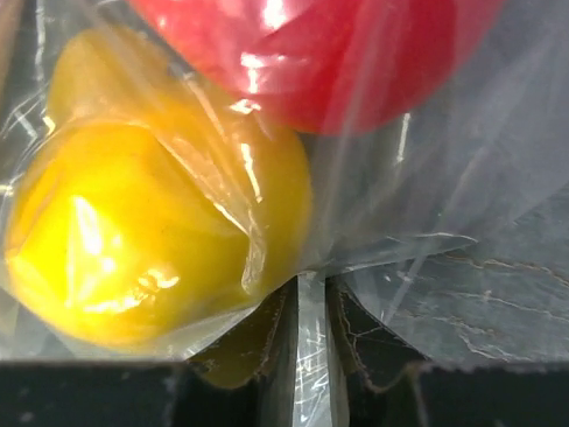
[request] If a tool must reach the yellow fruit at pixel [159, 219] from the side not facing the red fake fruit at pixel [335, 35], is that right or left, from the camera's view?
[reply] left
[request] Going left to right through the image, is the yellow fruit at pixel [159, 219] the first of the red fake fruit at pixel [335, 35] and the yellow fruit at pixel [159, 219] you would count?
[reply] yes
